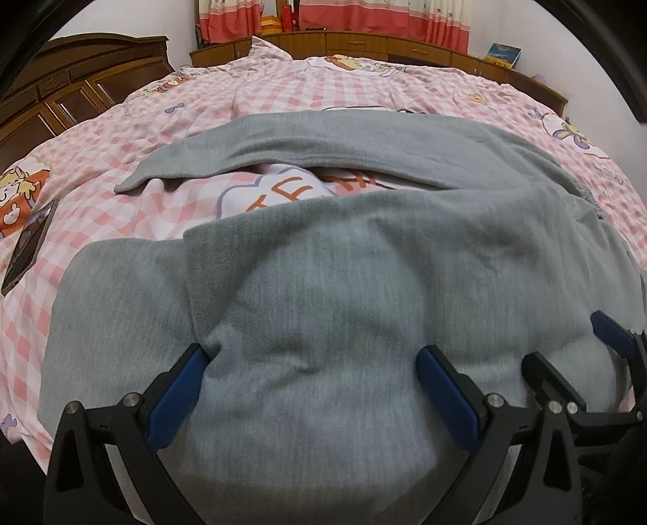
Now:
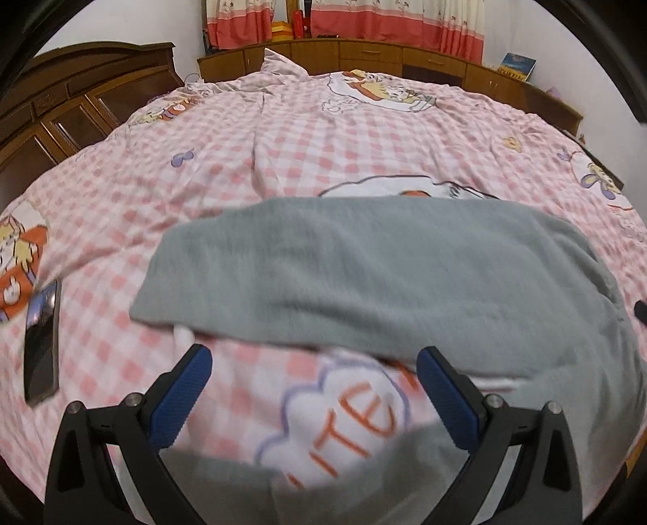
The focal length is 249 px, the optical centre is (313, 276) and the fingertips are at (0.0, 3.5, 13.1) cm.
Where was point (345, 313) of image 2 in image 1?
[286, 143]
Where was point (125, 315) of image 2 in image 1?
[110, 192]
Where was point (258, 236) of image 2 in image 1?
[230, 137]
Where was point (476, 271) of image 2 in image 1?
[416, 138]
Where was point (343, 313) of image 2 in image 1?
[284, 143]
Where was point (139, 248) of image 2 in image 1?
[132, 163]
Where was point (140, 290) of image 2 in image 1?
[127, 178]
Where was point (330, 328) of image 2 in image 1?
[273, 154]
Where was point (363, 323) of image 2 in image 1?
[301, 144]
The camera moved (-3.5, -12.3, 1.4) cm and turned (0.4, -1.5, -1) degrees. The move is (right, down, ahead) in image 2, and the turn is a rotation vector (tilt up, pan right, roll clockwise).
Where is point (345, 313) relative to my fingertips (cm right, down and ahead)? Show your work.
Match in image 1: (286, 143)
Lens distortion: too large to triangulate
Depth by eye ~ 15.5 cm
Right of the camera = (x - centre x) * depth / focal length = (345 - 313) * 15.5 / 249 = 2.0 cm
Down from the camera = (y - centre y) * depth / focal length = (313 - 276) * 15.5 / 249 = 2.3 cm
Offset = (right, down, depth) - fingertips = (2.0, 2.3, 15.5) - (0.0, 3.5, 13.1) = (2.0, -1.2, 2.4) cm
Would the fingertips close on that exact spot? no
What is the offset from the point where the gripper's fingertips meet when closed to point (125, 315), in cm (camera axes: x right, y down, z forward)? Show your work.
Match in image 1: (110, 192)
Lens distortion: too large to triangulate
Depth by eye ~ 17.2 cm
Right of the camera ~ -16.7 cm
Down from the camera ~ 3.5 cm
Offset = (right, down, depth) - fingertips = (-16.7, 3.5, 17.2) - (0.0, 3.5, 13.1) = (-16.7, 0.0, 4.1) cm
Would the fingertips close on that exact spot? no
